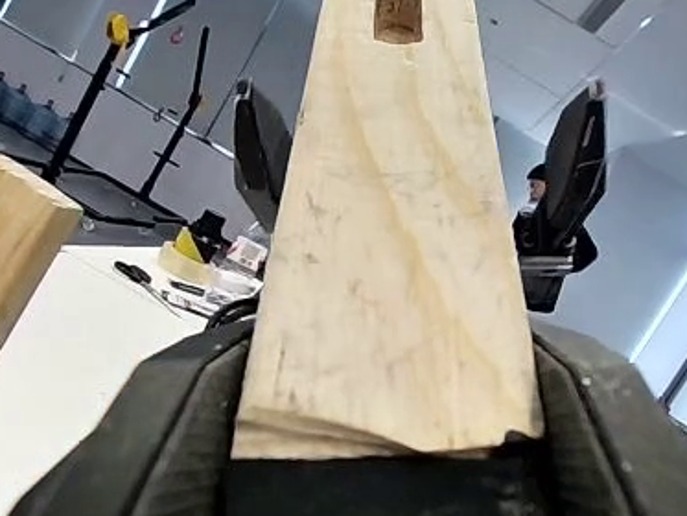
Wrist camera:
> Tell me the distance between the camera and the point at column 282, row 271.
3.5 inches
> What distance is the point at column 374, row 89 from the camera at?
4.4 inches
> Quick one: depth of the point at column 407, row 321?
3.2 inches
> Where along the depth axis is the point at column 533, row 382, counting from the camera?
2.9 inches
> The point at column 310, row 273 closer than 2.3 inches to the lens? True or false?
False
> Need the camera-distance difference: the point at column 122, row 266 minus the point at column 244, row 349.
36.5 inches
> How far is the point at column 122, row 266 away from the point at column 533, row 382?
40.1 inches
